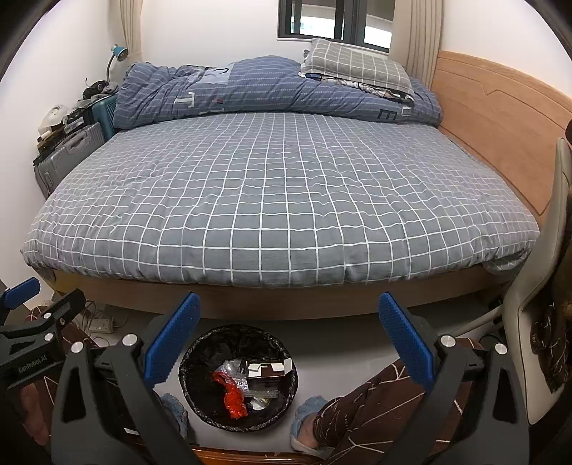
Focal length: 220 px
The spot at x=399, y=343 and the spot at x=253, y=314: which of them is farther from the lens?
The spot at x=253, y=314.
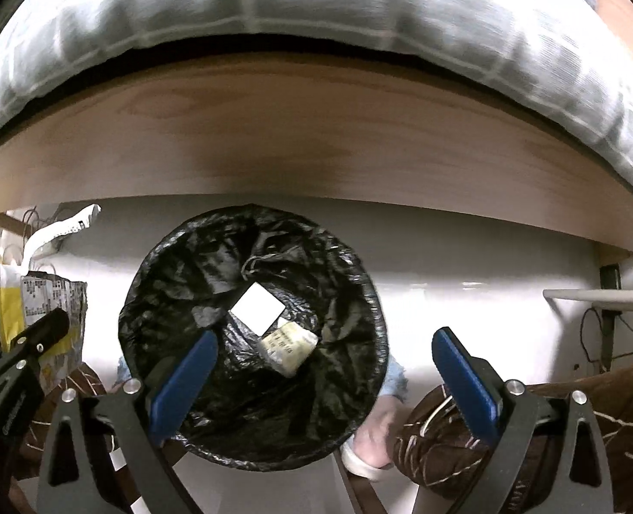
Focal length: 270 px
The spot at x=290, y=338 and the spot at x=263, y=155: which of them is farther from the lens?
The spot at x=290, y=338.
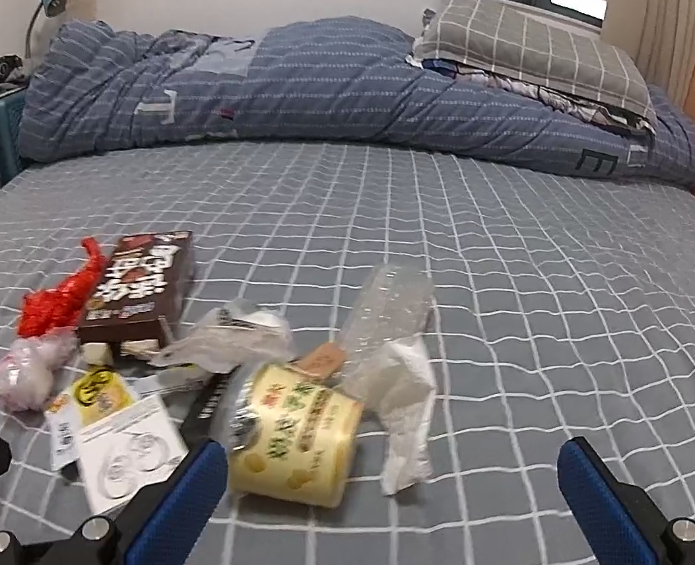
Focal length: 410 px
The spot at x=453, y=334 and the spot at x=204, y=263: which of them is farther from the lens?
The spot at x=204, y=263.
